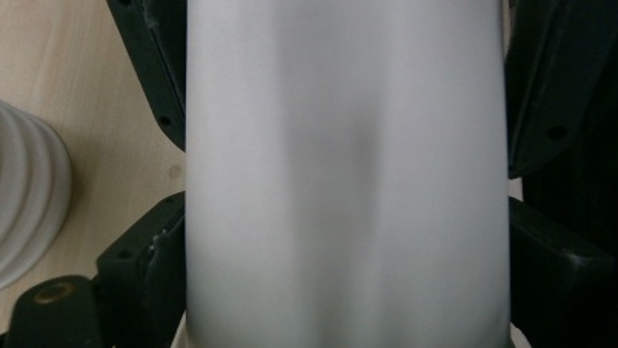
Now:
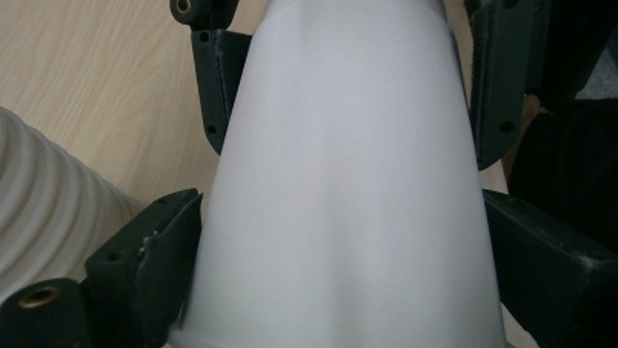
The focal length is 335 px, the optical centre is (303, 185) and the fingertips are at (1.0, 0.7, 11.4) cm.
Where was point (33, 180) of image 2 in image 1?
out of view
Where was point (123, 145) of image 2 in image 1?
[23, 44]
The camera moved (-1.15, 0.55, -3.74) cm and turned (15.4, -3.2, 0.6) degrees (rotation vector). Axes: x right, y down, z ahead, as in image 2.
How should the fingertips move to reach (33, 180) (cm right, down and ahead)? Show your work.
Match in image 1: out of view, so can't triangulate
Depth by eye ≈ 12.3 cm
Right of the camera = (x - centre x) × depth / focal length = (33 - 303) × 12.3 / 335 = -9.9 cm
Down from the camera = (y - centre y) × depth / focal length = (180 - 185) × 12.3 / 335 = -0.2 cm
Offset = (right, down, depth) - fingertips = (-9.9, -0.2, 12.3) - (1.0, 0.7, 11.4) = (-10.9, -0.9, 0.9) cm
If I closed now, would that point be between the fingertips? no
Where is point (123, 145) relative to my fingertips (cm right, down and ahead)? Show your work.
Match in image 1: (23, 44)
Lens distortion: small
Without the rotation = (23, 44) rotated by (-15.4, 3.2, -0.6) degrees = (70, 147)
Disparity in x = 70 - 123 = -53 px
Pixels from centre = 70 - 303 = -233 px
Depth = (focal length × move right - pixels from centre × move ahead) / disparity = (335 × (-1.15) - (-233) × (-3.74)) / (-53) = (-385.25 - 871.42) / (-53) = -1256.67 / (-53) = 23.7 cm
Right of the camera = (x - centre x) × depth / focal length = (123 - 303) × 23.7 / 335 = -12.7 cm
Down from the camera = (y - centre y) × depth / focal length = (145 - 185) × 23.7 / 335 = -2.8 cm
Offset = (right, down, depth) - fingertips = (-12.7, -2.8, 23.7) - (1.0, 0.7, 11.4) = (-13.7, -3.5, 12.3) cm
If I closed now, would that point be between the fingertips? no
